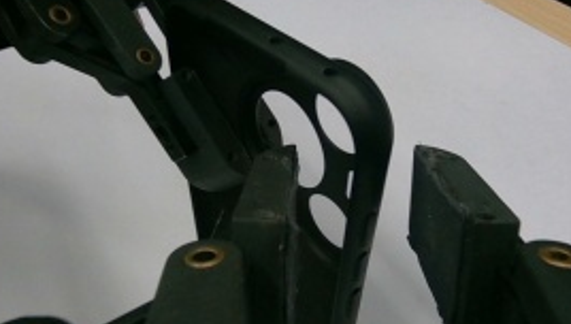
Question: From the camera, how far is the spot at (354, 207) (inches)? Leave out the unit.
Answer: 4.4

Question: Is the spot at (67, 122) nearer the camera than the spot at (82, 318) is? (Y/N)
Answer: N

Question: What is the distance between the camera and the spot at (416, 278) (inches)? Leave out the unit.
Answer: 10.3

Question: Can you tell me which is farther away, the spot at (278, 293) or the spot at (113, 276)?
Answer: spot at (113, 276)

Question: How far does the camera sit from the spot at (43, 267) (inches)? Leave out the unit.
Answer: 11.4

